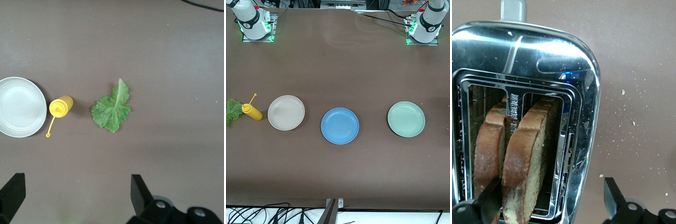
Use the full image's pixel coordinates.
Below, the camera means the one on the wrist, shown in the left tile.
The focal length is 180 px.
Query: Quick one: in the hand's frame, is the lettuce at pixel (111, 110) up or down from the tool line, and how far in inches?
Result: 0.8in up.
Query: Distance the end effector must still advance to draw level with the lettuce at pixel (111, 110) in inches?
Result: About 16.3in.
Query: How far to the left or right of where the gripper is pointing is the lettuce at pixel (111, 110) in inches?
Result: 3.1in right.
